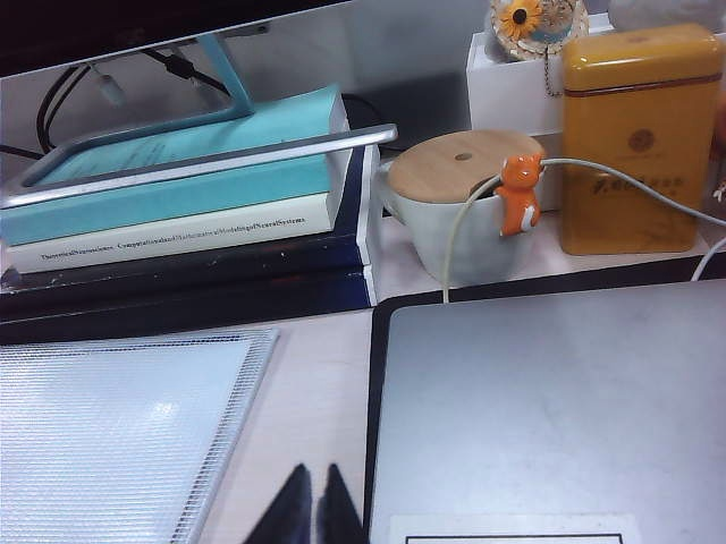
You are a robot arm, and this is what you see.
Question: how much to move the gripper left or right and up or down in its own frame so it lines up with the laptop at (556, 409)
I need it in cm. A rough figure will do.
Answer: 9 right / 9 down

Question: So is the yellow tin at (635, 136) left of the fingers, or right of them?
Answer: right

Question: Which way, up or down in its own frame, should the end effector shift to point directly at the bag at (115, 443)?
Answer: down

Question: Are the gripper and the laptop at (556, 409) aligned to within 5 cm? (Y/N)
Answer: N.

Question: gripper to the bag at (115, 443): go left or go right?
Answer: left

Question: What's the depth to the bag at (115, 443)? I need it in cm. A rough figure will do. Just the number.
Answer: 30

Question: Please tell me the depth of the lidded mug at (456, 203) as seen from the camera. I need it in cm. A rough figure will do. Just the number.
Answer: 32

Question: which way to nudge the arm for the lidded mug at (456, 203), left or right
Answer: right

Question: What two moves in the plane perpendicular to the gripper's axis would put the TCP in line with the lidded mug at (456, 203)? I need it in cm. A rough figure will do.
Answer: 6 right / 5 down

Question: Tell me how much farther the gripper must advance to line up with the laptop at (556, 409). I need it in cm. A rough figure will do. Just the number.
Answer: 11

